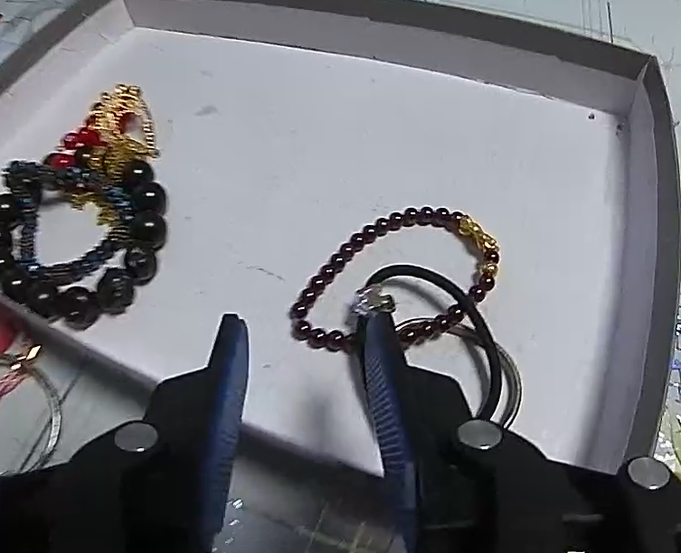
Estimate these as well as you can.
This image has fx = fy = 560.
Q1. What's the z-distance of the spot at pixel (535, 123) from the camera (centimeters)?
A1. 22.6

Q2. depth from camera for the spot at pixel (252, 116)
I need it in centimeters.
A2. 24.0

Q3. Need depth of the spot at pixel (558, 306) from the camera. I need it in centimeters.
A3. 17.9

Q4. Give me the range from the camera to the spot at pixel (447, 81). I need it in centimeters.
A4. 24.4

